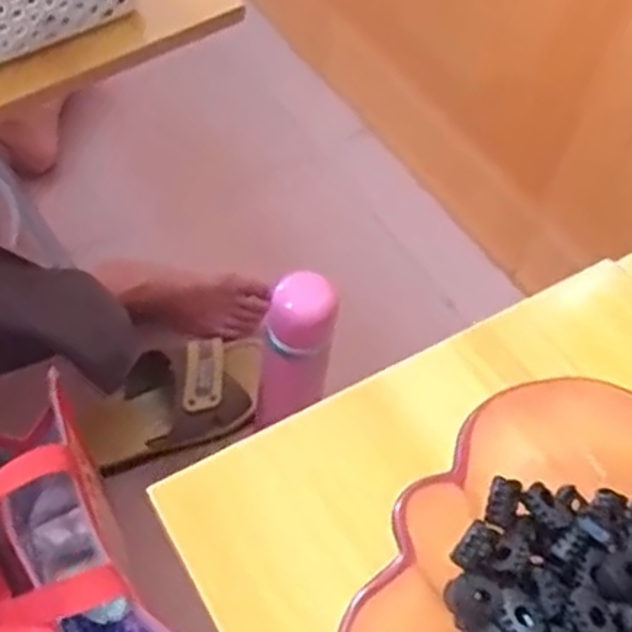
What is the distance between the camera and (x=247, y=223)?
1.223 metres

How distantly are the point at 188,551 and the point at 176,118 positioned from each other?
850mm

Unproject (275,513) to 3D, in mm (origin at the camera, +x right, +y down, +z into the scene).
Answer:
(-22, 101, 425)

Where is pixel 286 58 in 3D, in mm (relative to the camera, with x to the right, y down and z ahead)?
(-44, -371, 1190)

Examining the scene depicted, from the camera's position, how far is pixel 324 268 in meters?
1.259

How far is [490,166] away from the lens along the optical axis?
3.528 feet

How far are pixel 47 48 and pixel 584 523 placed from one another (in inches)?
17.35

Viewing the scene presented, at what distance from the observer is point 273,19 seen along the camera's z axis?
1.217m

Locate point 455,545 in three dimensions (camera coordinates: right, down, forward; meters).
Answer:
(0.057, 0.097, 0.362)

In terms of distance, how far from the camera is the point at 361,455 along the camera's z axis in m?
0.436

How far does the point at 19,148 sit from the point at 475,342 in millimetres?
788

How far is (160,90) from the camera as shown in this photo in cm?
112.8

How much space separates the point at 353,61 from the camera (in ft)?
3.901

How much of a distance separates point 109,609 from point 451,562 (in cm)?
55.1

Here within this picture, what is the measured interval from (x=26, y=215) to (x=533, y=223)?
60.1 cm

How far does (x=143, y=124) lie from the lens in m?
1.125

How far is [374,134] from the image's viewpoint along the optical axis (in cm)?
122.6

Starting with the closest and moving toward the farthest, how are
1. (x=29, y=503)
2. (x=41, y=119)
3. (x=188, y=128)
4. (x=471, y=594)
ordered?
(x=471, y=594) < (x=29, y=503) < (x=41, y=119) < (x=188, y=128)

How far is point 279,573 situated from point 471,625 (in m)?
0.111

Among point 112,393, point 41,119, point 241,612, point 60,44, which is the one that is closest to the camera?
point 241,612

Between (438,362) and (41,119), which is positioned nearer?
(438,362)

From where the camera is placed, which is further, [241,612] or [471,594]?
[241,612]

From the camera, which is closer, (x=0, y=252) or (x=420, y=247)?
(x=0, y=252)
